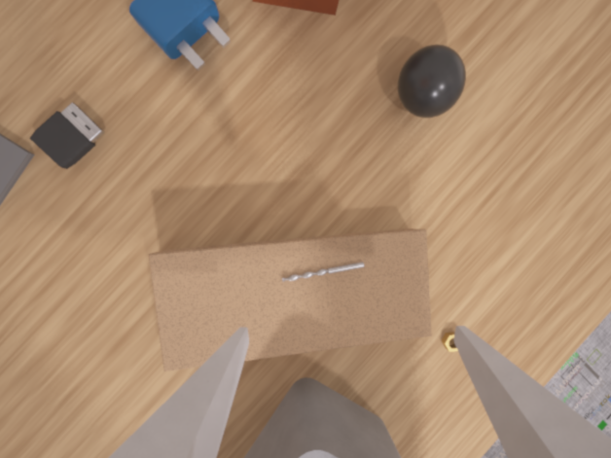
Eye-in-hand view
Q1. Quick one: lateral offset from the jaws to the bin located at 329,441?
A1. 10 mm to the left

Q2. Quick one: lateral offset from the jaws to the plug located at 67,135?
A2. 172 mm to the left

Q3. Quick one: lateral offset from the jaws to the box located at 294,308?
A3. 32 mm to the left

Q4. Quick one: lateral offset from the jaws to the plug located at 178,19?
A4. 99 mm to the left

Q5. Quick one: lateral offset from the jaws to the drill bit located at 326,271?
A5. 12 mm to the left

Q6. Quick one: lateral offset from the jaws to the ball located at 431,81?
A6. 51 mm to the right

